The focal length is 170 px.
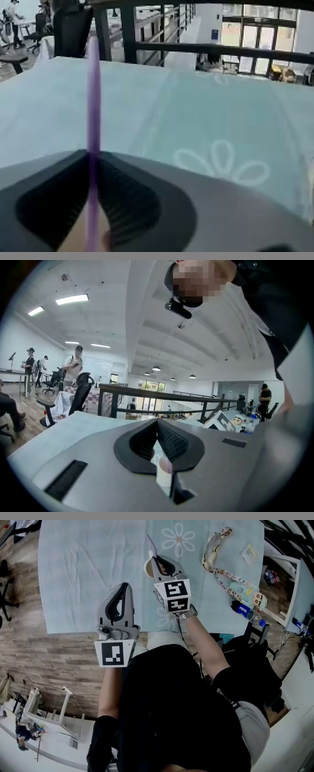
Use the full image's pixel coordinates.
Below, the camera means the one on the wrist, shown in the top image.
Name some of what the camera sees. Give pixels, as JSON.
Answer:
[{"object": "straw", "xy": [91, 110]}]

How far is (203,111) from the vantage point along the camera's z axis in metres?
0.360

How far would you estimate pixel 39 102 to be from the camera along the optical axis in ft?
1.167

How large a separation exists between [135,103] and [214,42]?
25.441ft

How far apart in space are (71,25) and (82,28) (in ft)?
0.546

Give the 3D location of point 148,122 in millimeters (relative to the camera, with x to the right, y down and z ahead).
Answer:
(-14, -6, 331)

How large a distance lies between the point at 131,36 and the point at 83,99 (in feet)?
1.285

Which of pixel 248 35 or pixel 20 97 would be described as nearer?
pixel 20 97

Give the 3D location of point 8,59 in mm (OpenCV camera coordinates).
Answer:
(-870, -345, 687)

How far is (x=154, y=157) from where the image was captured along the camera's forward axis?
0.270 meters

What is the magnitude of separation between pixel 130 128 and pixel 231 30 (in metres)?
8.001

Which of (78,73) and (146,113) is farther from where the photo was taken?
(78,73)

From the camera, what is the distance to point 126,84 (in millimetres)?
438

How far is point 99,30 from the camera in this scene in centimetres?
63.9

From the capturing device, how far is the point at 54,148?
0.865ft

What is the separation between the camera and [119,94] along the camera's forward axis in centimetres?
40.1

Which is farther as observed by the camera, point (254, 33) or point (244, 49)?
point (254, 33)

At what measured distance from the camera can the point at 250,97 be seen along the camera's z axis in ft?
1.327
